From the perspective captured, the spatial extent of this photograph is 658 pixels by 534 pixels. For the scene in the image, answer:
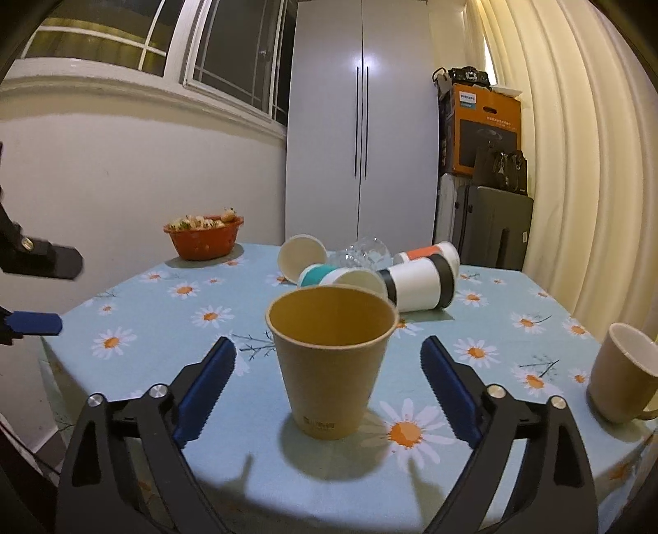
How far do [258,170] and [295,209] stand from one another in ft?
1.412

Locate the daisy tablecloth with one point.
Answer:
[144,329]

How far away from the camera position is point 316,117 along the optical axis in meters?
1.449

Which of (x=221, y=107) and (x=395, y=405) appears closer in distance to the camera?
(x=395, y=405)

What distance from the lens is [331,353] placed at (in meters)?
0.104

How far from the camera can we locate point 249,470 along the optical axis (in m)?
0.112

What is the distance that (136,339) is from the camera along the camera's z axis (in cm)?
21.7

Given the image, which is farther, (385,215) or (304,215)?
(304,215)

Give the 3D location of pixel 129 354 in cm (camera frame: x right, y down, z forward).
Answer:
(-20.2, 8.4, 19.2)

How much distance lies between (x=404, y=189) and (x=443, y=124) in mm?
524

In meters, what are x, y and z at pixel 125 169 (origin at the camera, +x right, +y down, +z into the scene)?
(-0.583, -0.301, 0.515)

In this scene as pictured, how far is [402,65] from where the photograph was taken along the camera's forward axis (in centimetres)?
118.9

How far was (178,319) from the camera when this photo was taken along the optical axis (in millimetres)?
268

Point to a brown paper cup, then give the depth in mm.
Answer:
(332, 362), 107 mm

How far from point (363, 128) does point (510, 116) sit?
0.934 m

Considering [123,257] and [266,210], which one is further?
[266,210]

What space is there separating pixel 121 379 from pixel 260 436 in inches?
5.66

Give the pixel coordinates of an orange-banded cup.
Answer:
(431, 253)

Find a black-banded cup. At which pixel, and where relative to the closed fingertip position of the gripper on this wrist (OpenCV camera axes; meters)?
(419, 284), offset (0.108, -0.024, 0.152)

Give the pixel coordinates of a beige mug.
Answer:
[622, 376]

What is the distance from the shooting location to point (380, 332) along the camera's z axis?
14.1 centimetres

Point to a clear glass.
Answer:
(363, 253)

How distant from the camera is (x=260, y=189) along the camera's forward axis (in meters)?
1.384
